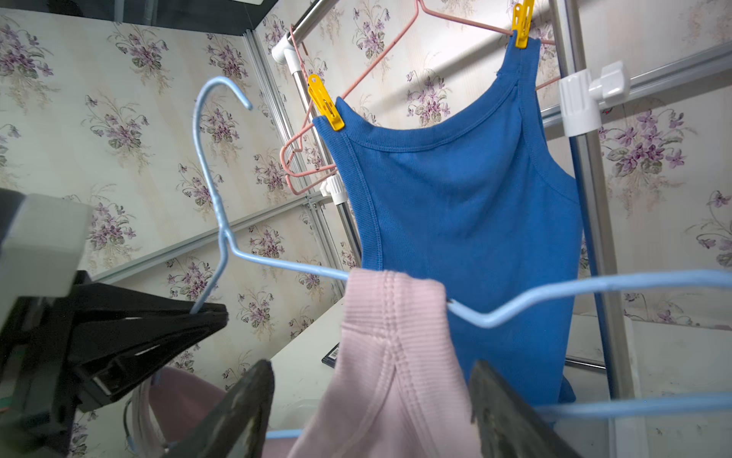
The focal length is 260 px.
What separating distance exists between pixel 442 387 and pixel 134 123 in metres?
0.896

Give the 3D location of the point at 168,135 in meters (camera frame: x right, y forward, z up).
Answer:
(-0.553, 0.707, 0.237)

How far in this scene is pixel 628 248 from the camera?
1.579 ft

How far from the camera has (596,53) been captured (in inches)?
16.78

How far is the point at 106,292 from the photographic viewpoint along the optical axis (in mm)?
159

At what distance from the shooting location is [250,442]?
8.2 centimetres

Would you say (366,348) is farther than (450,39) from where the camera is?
No

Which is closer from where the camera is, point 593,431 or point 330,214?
point 593,431

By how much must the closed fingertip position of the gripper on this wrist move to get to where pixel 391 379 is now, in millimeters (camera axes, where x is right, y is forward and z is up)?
(9, 8, -7)

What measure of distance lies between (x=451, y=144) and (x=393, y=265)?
151 mm

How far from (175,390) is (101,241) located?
0.624 meters

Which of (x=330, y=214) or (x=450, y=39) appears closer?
(x=450, y=39)

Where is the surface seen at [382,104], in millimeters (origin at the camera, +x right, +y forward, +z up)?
(39, 706, 317)

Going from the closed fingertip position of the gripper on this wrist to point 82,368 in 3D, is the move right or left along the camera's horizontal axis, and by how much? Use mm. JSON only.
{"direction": "left", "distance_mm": 154}

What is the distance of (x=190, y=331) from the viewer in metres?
0.180

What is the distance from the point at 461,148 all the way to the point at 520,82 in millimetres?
108

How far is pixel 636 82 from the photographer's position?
0.400m

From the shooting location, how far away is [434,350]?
102 millimetres

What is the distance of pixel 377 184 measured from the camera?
0.939 ft

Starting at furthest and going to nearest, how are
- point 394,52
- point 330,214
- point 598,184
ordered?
point 330,214 → point 394,52 → point 598,184

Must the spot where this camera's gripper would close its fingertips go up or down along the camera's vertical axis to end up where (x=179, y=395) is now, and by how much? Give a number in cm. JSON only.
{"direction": "down", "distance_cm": 7.3}

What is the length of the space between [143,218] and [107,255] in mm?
107

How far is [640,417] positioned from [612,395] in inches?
1.65

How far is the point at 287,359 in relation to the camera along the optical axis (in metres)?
0.744

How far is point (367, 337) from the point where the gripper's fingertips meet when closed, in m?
0.013

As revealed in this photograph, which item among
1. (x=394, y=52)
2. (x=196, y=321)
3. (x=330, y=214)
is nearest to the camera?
(x=196, y=321)

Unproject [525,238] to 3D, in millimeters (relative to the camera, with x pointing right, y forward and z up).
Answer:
(208, 339, -14)
